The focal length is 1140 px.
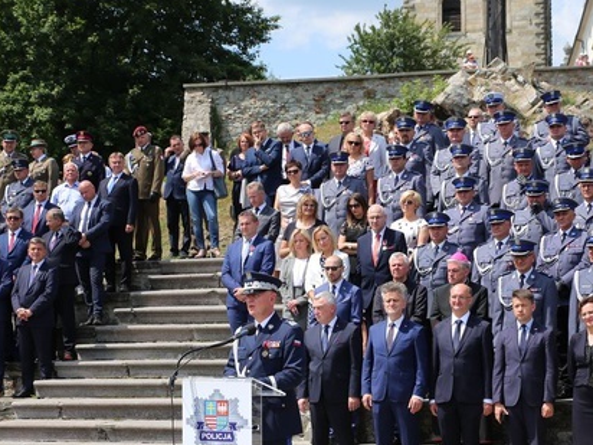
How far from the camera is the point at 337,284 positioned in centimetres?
1021

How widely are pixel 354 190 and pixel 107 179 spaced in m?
3.31

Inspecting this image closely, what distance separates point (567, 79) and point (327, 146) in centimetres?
1182

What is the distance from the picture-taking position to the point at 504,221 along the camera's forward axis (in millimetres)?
10735

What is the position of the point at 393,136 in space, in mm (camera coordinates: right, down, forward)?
(1200, -1065, 14199)

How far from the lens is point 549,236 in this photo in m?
10.7

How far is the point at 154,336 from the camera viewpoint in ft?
43.5

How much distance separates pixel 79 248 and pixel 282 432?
7019 mm

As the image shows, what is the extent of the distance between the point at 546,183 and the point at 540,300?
71.8 inches

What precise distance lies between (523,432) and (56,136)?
1209 inches

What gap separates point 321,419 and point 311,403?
158 millimetres

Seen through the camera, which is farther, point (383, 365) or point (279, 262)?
point (279, 262)

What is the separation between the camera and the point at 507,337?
928cm

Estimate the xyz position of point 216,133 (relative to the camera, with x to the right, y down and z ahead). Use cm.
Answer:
(-183, -204, 2639)

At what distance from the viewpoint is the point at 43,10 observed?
1495 inches

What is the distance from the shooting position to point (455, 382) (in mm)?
9285

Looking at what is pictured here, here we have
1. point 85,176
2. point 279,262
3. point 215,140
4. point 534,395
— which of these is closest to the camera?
point 534,395

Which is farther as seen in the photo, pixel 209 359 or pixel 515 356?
pixel 209 359

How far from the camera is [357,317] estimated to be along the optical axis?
1023 cm

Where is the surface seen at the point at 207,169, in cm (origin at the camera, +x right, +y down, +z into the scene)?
(-113, -68, 1471)

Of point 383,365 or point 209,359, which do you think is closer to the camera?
point 383,365

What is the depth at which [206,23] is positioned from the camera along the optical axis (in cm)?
3954

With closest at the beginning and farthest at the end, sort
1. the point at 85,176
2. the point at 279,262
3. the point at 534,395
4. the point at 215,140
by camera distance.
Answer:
the point at 534,395 < the point at 279,262 < the point at 85,176 < the point at 215,140
